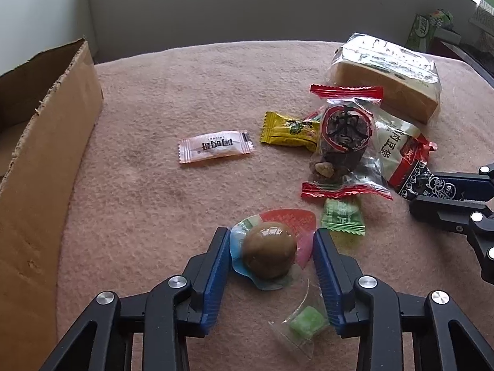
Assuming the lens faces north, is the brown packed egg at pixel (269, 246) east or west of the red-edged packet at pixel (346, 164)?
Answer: west
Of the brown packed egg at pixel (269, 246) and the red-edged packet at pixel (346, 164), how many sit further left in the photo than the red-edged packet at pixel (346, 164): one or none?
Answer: one
